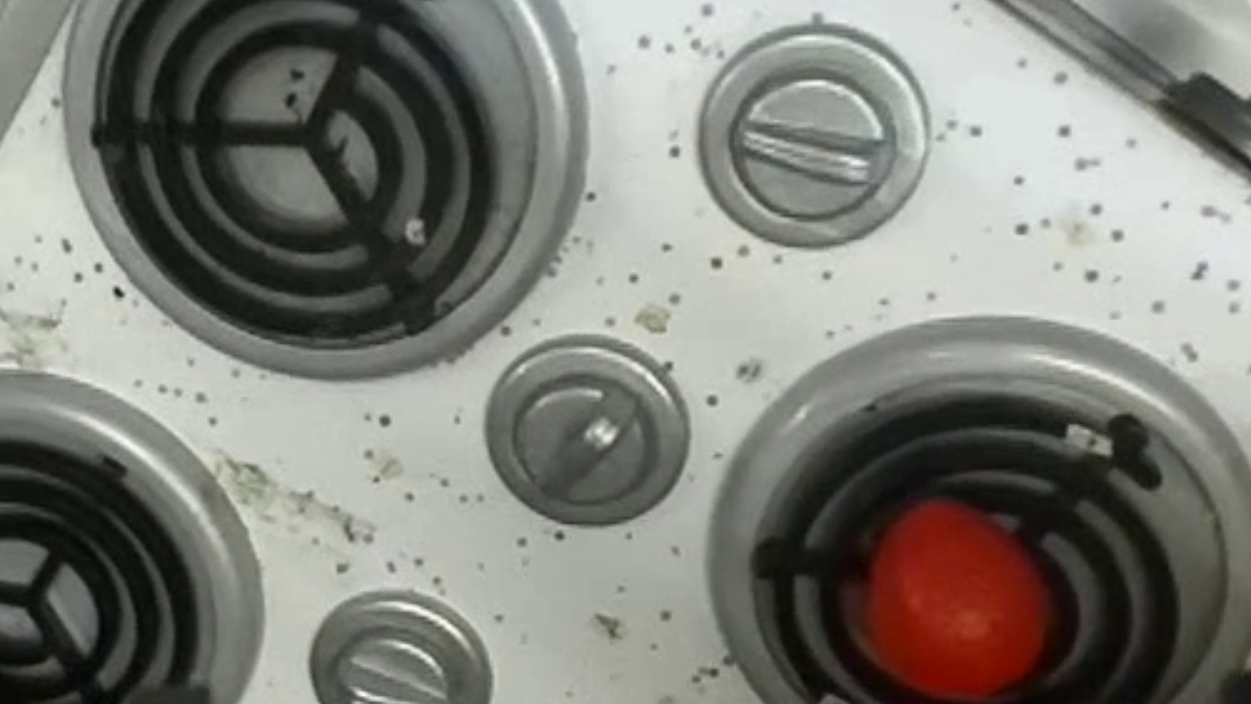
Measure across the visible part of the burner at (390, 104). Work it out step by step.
Real span ≈ 13.2 cm
Endpoints: (79, 141), (575, 83)
Apparent span = sqrt((575 - 79)^2 + (141 - 83)^2) = 499 px
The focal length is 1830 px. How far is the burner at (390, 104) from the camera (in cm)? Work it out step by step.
Distance from the camera = focal length * real span / apparent span = 1830 * 13.2 / 499 = 48.4 cm
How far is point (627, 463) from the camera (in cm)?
48.6
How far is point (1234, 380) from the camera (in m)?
0.442
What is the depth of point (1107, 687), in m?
0.464
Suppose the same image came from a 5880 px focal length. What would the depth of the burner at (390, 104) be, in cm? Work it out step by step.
Distance from the camera = focal length * real span / apparent span = 5880 * 13.2 / 499 = 155.5 cm
